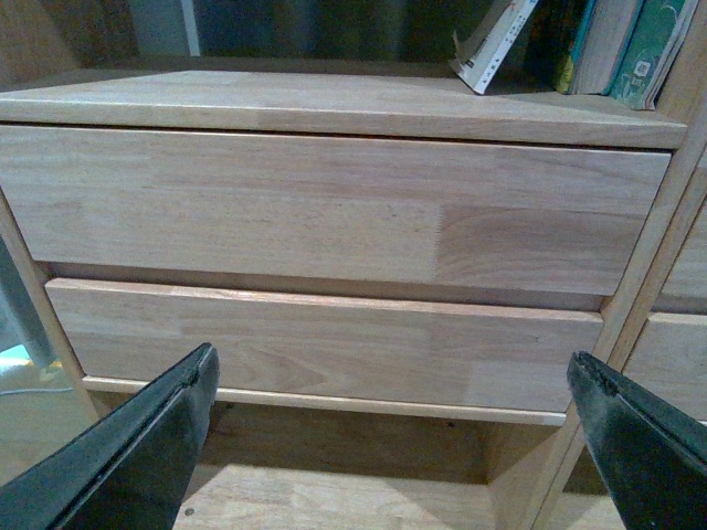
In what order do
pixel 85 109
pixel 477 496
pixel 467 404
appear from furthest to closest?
1. pixel 477 496
2. pixel 467 404
3. pixel 85 109

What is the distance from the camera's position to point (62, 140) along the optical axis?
361mm

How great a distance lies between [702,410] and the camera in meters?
0.468

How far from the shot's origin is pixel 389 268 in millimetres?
401

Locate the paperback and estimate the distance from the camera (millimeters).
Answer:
(496, 45), 384 millimeters

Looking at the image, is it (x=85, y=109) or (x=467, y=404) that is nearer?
(x=85, y=109)

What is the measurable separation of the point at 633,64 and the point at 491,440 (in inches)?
24.56

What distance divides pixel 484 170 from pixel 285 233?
17.4 cm

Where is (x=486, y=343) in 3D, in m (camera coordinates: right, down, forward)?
(0.133, 0.073, 0.438)

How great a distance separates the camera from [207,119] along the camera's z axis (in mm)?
343

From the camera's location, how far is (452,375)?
0.465 metres

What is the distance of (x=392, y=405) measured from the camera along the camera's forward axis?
49.4 cm

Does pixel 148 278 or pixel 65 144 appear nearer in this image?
pixel 65 144

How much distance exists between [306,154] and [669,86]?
286mm

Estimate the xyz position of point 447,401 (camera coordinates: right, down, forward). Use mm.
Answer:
(105, 145, 487)

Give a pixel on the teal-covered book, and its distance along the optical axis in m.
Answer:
(619, 46), 0.384 m

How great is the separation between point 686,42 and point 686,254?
0.167m

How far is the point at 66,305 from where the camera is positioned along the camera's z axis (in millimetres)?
458

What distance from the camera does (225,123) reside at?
34.3 centimetres
